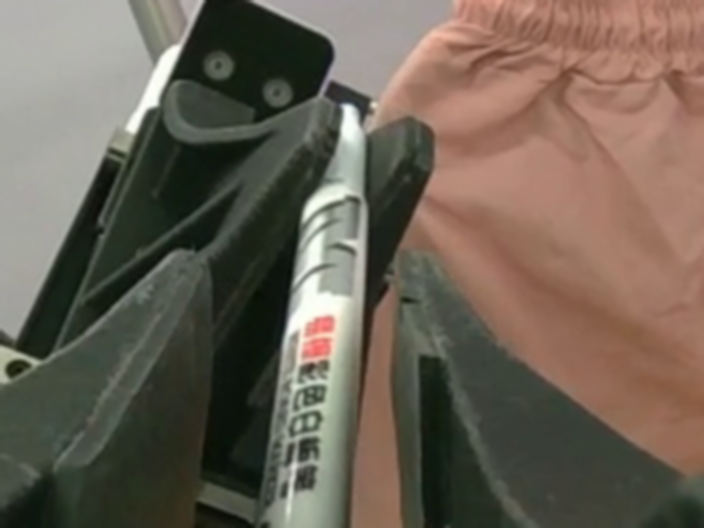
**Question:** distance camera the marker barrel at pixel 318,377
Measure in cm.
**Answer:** It's 13.8 centimeters away.

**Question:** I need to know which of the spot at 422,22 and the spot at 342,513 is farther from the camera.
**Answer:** the spot at 422,22

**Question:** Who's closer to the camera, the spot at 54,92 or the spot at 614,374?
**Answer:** The spot at 614,374, it seems.

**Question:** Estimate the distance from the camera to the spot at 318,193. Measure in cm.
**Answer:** It's roughly 17.1 centimeters from the lens.

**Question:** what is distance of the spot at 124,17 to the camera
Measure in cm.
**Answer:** 64.6 centimeters or so.

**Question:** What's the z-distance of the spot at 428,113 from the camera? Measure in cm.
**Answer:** 44.1 centimeters, roughly.

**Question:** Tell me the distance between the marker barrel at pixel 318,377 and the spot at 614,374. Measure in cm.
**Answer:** Close to 39.4 centimeters.

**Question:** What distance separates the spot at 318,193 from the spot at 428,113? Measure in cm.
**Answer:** Around 27.6 centimeters.

